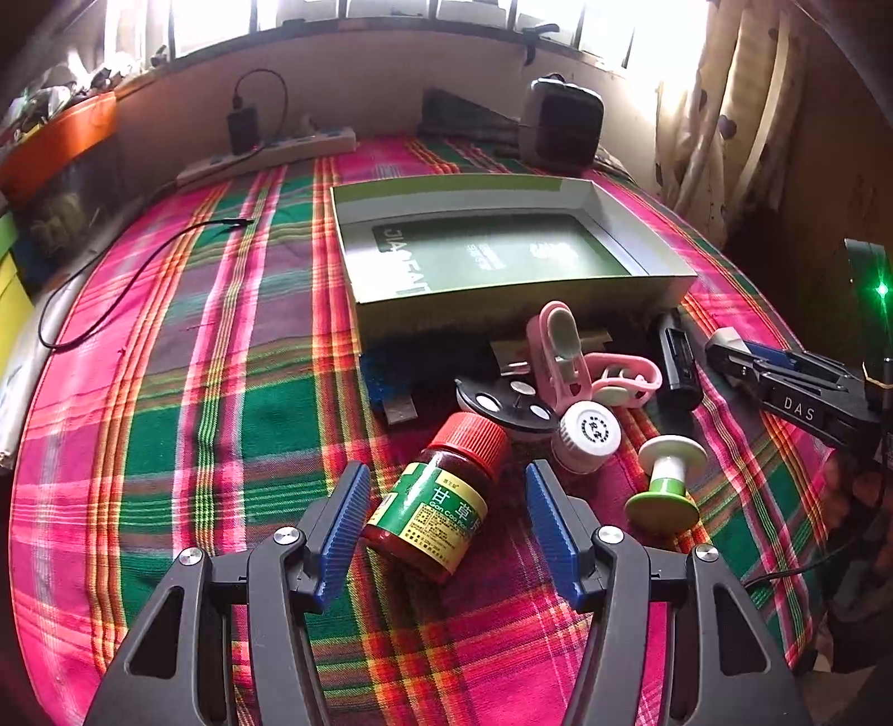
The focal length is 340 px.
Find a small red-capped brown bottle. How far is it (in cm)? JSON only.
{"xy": [426, 522], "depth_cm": 9.2}
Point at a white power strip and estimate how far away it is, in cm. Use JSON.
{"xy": [280, 152], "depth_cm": 33.7}
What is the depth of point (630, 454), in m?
0.146
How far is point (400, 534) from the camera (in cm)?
8.9
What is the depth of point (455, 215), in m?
0.259
